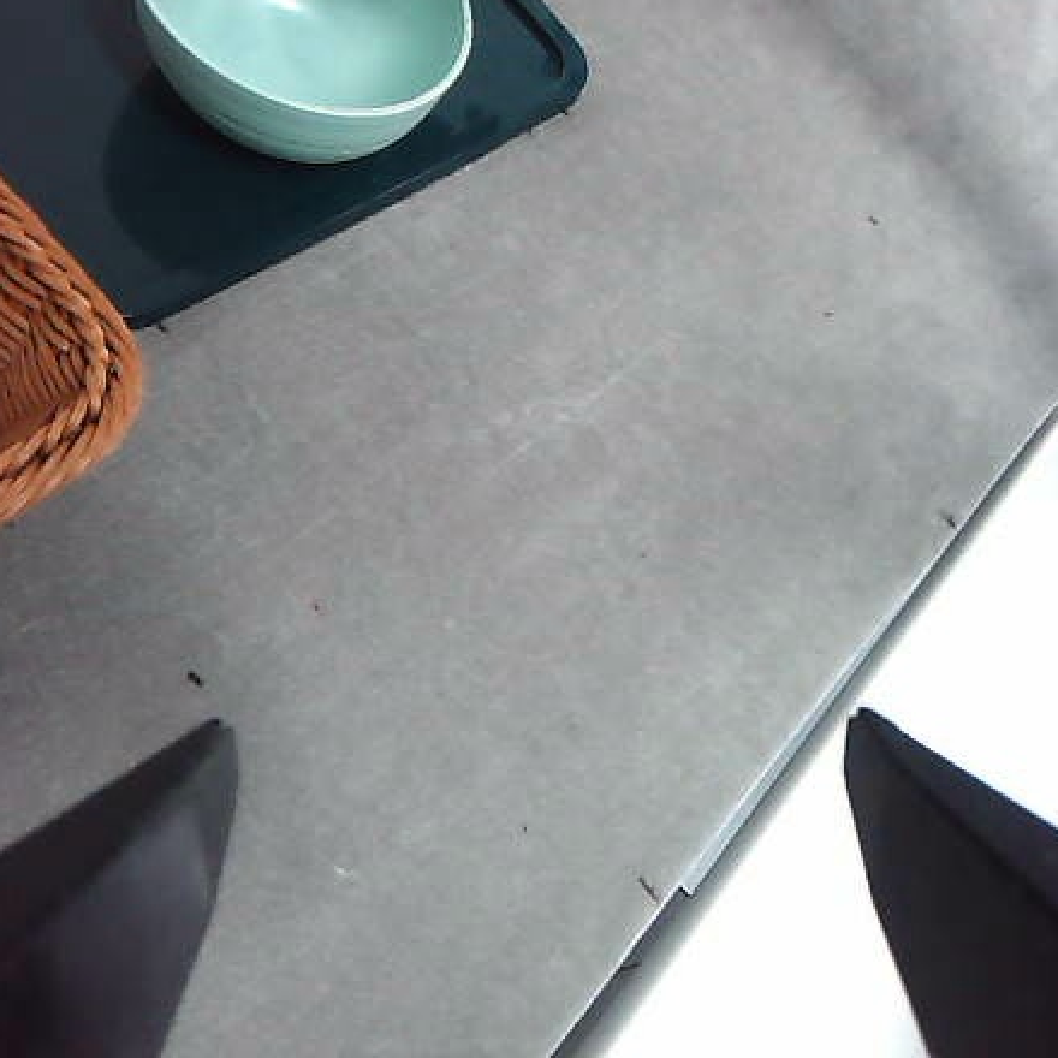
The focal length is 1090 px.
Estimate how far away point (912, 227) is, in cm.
55.4
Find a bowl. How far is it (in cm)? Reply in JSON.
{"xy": [299, 22], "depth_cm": 44.6}
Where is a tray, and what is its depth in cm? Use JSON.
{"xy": [145, 169], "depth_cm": 39.6}
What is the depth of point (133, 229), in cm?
38.3
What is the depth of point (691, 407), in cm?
44.9
